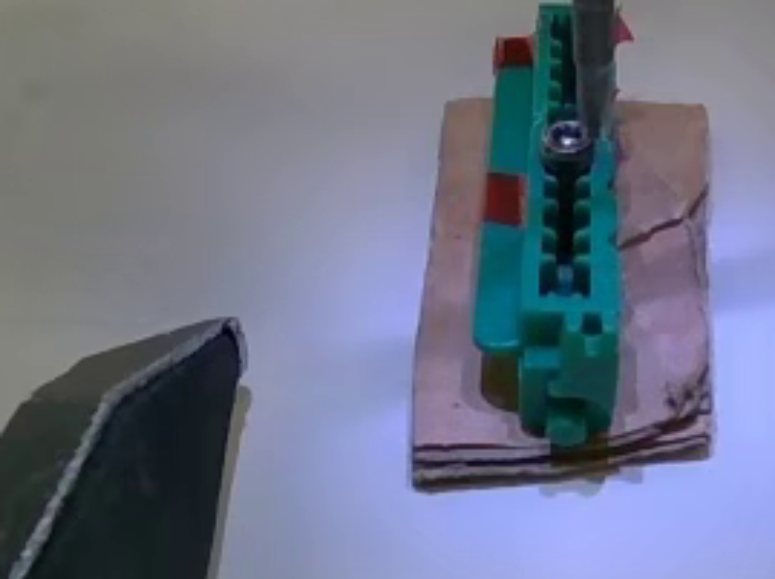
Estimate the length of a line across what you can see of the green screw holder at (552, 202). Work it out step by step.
Actual size ~ 4.1 cm
Edges: (541, 432), (563, 6)
Size in pixels = sqrt((563 - 541)**2 + (432 - 6)**2) = 427 px
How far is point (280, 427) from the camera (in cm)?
10.8
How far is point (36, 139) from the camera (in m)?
0.14
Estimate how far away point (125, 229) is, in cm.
12.6
